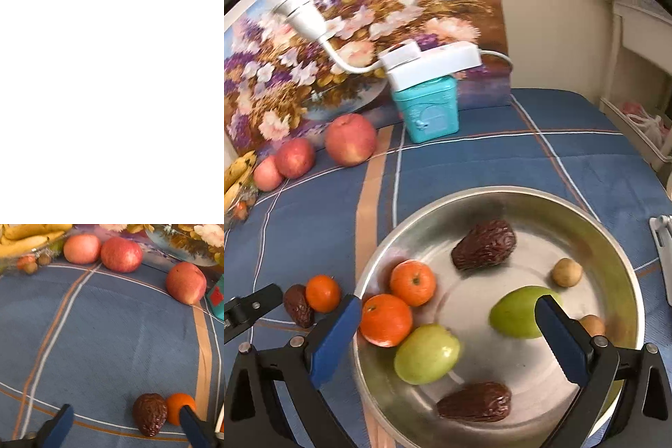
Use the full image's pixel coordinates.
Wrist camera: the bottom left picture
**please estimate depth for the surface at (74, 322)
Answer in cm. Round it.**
18 cm.

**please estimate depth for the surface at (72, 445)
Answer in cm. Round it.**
11 cm.

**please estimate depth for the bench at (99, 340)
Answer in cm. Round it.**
17 cm.

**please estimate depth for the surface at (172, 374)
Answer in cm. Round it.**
16 cm.

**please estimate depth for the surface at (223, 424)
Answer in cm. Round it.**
11 cm.

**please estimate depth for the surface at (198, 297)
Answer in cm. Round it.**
21 cm.

